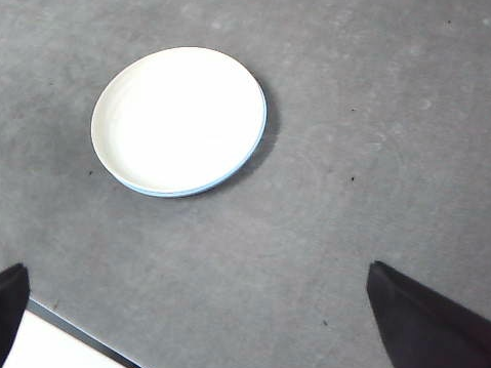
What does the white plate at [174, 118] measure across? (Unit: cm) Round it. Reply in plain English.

The real width of the white plate at [174, 118] is roughly 20 centimeters.

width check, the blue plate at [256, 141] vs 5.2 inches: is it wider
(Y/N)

Y

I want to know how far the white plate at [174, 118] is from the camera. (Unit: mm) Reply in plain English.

In this image, the depth of the white plate at [174, 118] is roughly 557 millimeters.

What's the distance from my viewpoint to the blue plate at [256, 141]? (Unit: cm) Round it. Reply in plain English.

Relative to the camera, the blue plate at [256, 141] sits at a depth of 51 centimeters.

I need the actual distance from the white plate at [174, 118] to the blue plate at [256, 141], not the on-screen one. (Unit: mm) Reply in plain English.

distance from the white plate at [174, 118] to the blue plate at [256, 141] is roughly 110 millimeters

